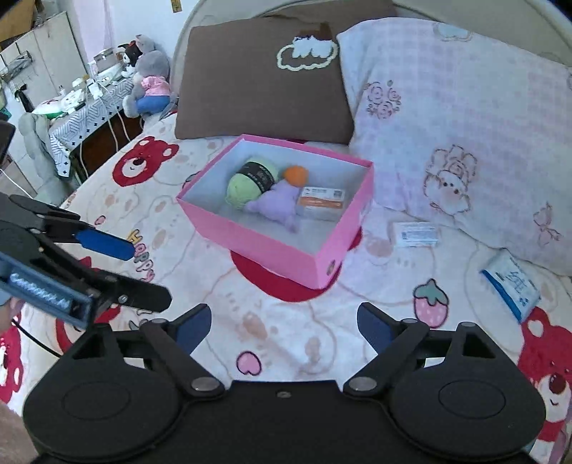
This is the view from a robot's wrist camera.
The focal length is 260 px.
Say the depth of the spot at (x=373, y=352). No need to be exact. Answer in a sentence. In this image, the depth of the spot at (x=373, y=352) is roughly 34 cm.
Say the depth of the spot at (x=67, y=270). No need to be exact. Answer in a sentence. In this image, the depth of the spot at (x=67, y=270) is roughly 11 cm.
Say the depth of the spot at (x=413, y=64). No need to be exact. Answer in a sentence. In this image, the depth of the spot at (x=413, y=64) is roughly 33 cm.
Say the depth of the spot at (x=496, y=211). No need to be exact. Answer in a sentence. In this image, the depth of the spot at (x=496, y=211) is roughly 35 cm.
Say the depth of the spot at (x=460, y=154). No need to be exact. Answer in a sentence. In this image, the depth of the spot at (x=460, y=154) is roughly 36 cm.
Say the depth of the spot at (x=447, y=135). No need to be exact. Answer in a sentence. In this image, the depth of the spot at (x=447, y=135) is roughly 36 cm.
